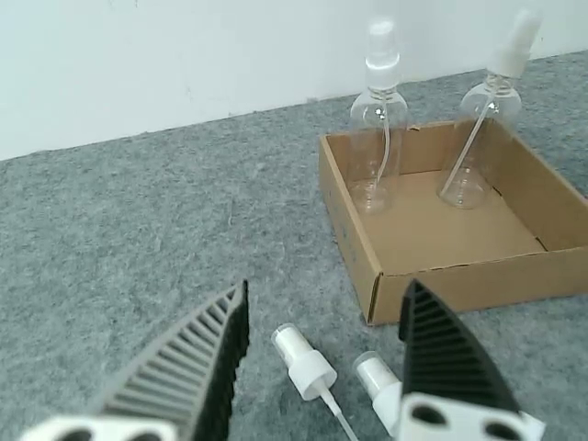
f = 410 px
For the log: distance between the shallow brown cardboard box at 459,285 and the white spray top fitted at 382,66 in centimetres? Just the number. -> 14.0
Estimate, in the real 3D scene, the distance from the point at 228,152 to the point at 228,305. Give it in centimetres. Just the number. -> 29.1
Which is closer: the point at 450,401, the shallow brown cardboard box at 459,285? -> point at 450,401
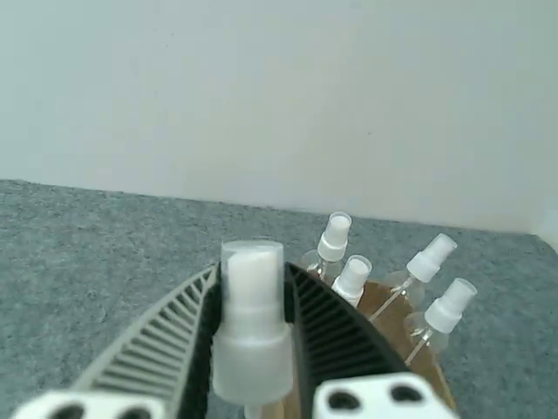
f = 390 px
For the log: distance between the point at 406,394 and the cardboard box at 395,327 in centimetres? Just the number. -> 38.5
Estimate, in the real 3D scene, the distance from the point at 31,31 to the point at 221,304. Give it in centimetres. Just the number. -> 44.0
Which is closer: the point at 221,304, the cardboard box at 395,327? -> point at 221,304
